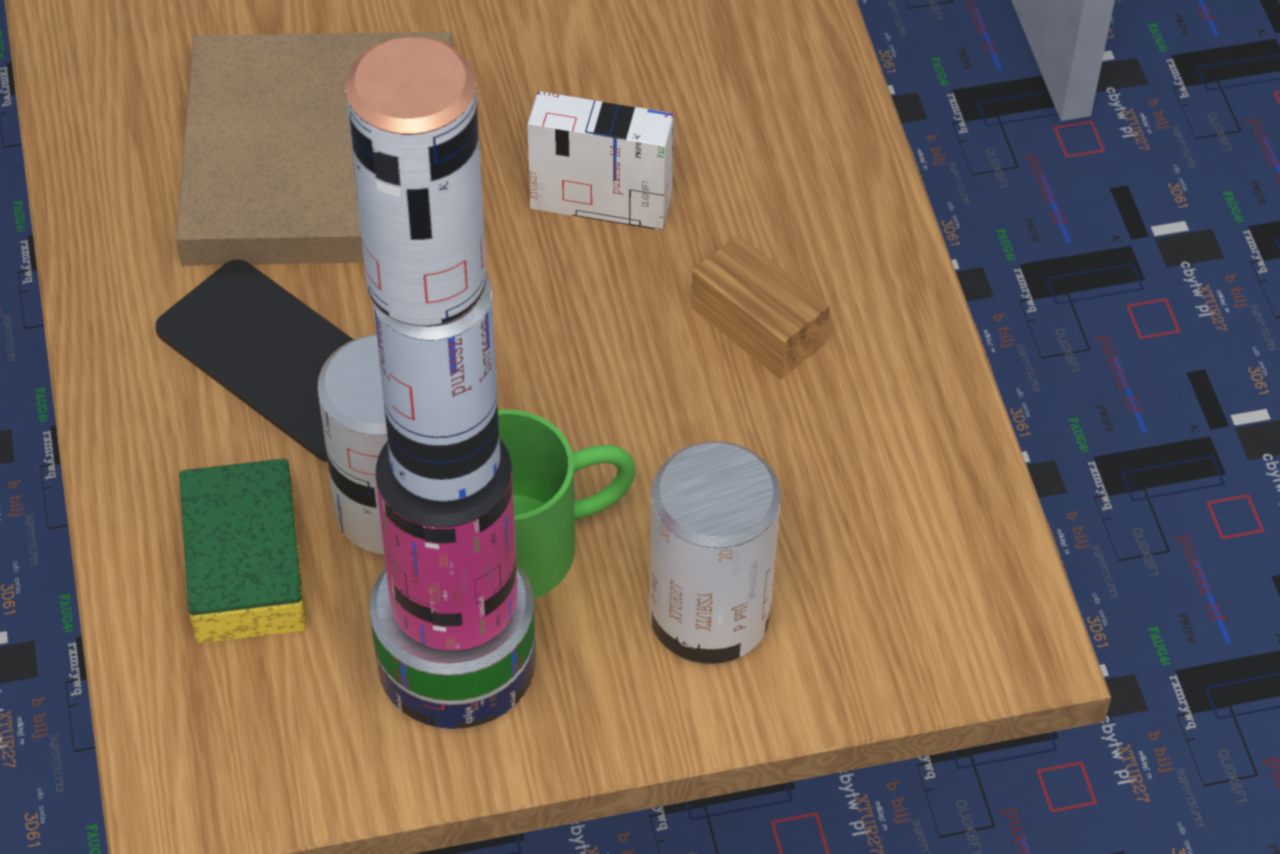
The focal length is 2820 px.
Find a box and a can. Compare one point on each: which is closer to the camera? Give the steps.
Box: at (600, 160), depth ≈ 165.8 cm
Can: at (713, 551), depth ≈ 142.7 cm
Comparison: 142.7 < 165.8
Answer: can
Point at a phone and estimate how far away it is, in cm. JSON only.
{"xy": [257, 346], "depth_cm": 163.3}
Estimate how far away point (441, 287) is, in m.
1.22
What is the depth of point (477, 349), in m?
1.26
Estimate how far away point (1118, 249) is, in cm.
286.1
